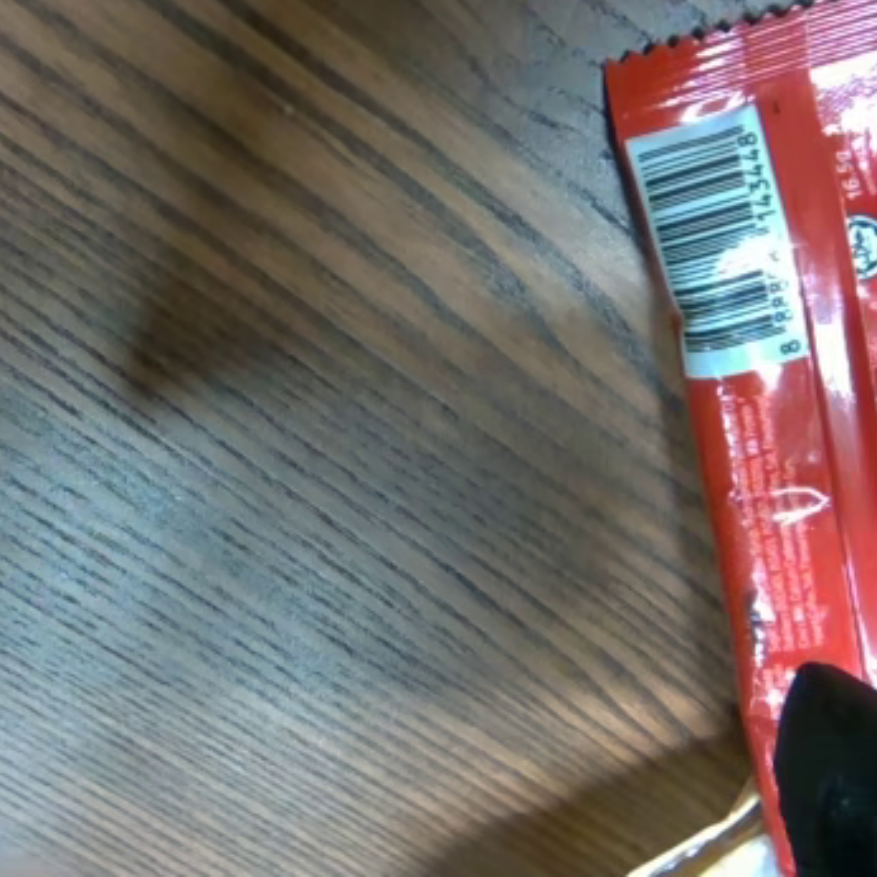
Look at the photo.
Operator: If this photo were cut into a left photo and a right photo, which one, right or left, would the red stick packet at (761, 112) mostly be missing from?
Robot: left
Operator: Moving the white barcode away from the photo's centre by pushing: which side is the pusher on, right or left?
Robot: left
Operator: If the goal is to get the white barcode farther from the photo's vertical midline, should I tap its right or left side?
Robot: left
